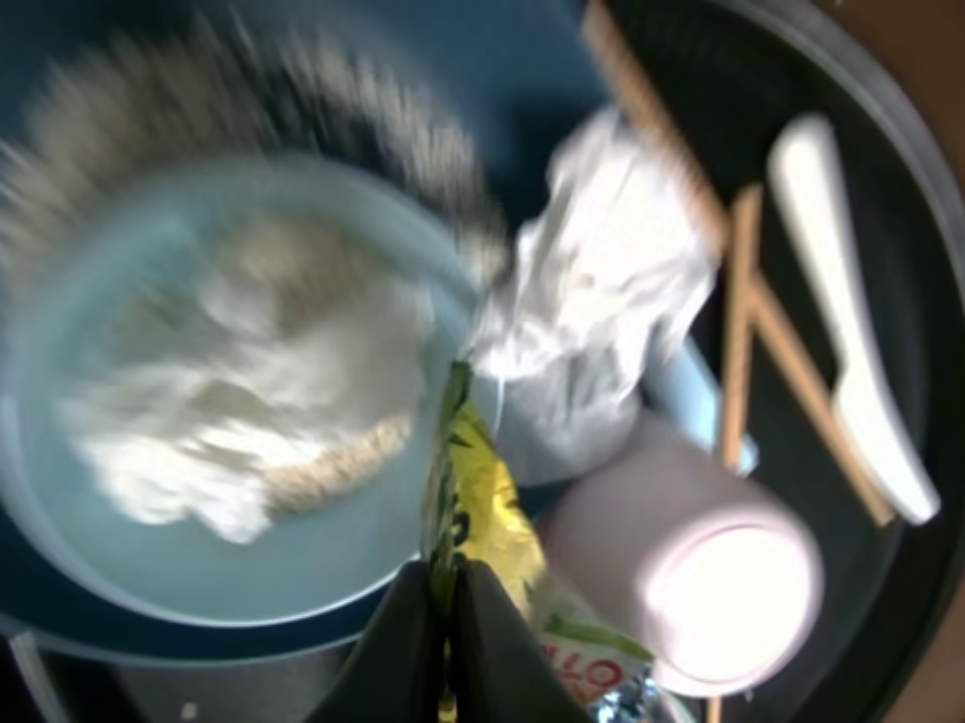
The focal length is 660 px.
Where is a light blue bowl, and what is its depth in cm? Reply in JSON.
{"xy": [167, 571], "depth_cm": 16.7}
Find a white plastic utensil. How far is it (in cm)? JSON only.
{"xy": [807, 177], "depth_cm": 23.1}
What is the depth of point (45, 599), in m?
0.16
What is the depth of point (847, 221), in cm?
24.2
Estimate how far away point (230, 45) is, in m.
0.17
